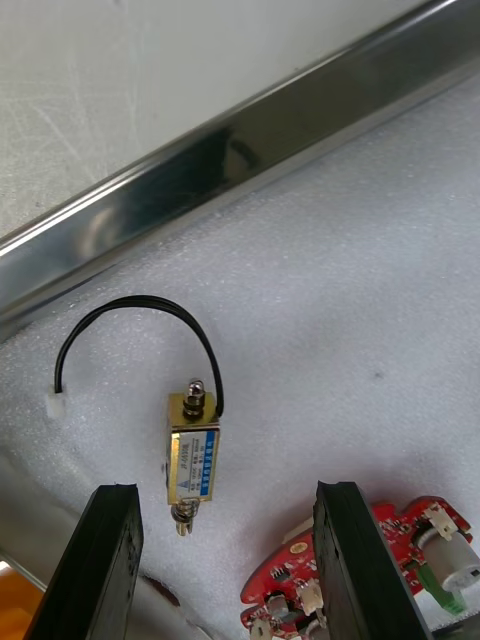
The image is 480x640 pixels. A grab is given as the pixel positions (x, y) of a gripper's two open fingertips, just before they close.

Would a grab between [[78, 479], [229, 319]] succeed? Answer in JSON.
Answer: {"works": false, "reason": "slips"}

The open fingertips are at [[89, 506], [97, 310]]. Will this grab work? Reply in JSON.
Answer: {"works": false, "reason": "misses"}

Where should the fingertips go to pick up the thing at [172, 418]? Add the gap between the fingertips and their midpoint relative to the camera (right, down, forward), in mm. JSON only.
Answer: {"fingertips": [[131, 427], [252, 424]], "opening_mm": 37, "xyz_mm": [-12, 35, 120]}

